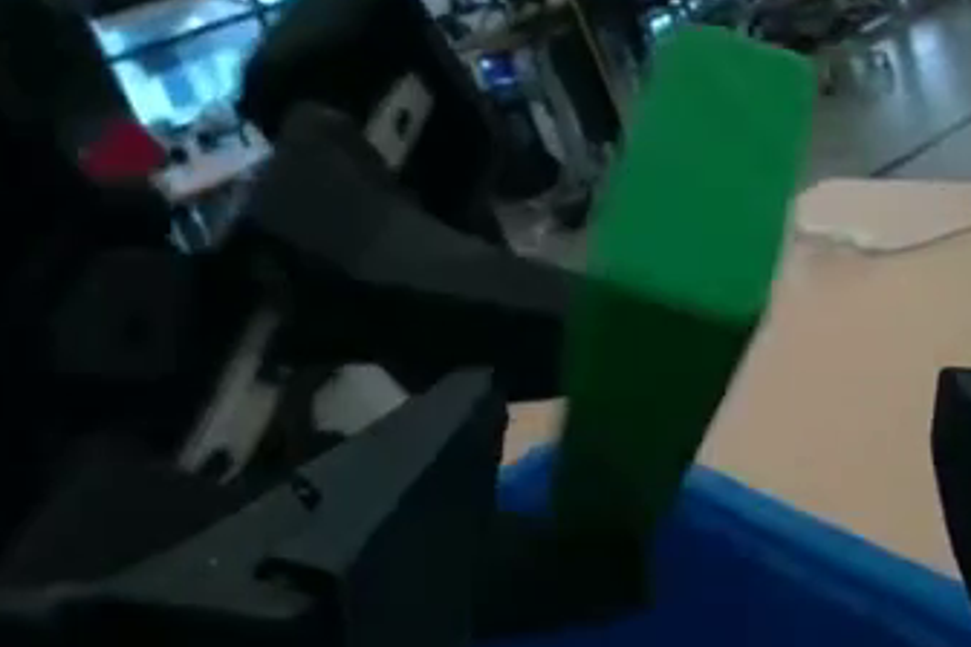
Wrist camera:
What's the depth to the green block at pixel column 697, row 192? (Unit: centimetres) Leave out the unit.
8.3
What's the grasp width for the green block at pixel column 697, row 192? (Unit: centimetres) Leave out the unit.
1.5
